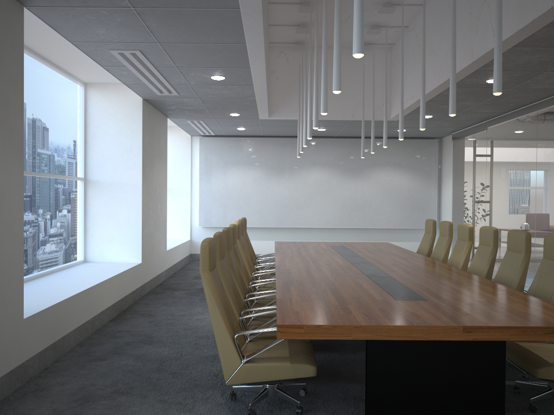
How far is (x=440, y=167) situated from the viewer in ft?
44.3

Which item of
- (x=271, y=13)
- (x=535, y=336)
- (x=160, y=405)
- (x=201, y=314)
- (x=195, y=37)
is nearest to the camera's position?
(x=535, y=336)

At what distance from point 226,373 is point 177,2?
3.23 meters

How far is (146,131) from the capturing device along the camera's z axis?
8702 mm

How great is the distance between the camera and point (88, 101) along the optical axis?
8.42 metres

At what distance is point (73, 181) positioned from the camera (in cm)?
804

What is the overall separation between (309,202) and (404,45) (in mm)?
5298

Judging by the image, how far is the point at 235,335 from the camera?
3.80 m

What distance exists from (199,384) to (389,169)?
996 cm

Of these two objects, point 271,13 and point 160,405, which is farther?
point 271,13

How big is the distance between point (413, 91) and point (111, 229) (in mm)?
5896

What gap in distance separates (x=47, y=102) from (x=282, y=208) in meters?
7.29

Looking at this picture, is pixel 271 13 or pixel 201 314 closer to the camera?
pixel 201 314

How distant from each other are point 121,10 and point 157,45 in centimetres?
101

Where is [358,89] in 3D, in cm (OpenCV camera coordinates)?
(174, -251, 1025)

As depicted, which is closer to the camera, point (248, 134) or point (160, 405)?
point (160, 405)

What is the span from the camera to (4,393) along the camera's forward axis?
415 cm

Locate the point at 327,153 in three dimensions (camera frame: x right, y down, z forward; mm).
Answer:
(1382, -1487, 13251)

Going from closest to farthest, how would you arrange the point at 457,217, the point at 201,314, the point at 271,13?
1. the point at 201,314
2. the point at 271,13
3. the point at 457,217

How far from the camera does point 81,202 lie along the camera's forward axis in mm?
8402

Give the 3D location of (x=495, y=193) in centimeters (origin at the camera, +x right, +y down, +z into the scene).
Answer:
(458, -29, 1004)

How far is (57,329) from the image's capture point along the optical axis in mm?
5182

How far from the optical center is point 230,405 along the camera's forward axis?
13.2 ft
